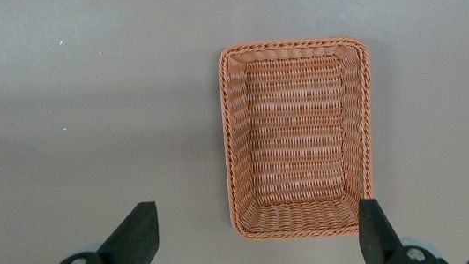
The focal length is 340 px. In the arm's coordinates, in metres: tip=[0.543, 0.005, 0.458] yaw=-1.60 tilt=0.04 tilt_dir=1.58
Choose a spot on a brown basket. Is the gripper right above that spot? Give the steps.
Brown basket: pixel (295, 95)
Spot straight below the gripper: (284, 85)
Error right in the image ≈ 0.020 m
Error up in the image ≈ -0.017 m
Image right, in the arm's axes = (cos(yaw), sin(yaw)) = (cos(-1.60), sin(-1.60)) = (-0.029, -1.000)
Image up, in the arm's axes = (-sin(yaw), cos(yaw)) = (1.000, -0.029)
Move = error right · image right + error up · image up = 0.020 · (-0.029, -1.000) + (-0.017) · (1.000, -0.029) = (-0.018, -0.020) m
Goal = tip + move = (0.543, 0.005) + (-0.018, -0.020) = (0.525, -0.015) m
Distance to move = √((-0.018)² + (-0.020)²) = 0.027 m
Lined up (within 0.02 m)? 0.027 ≥ 0.02, so no
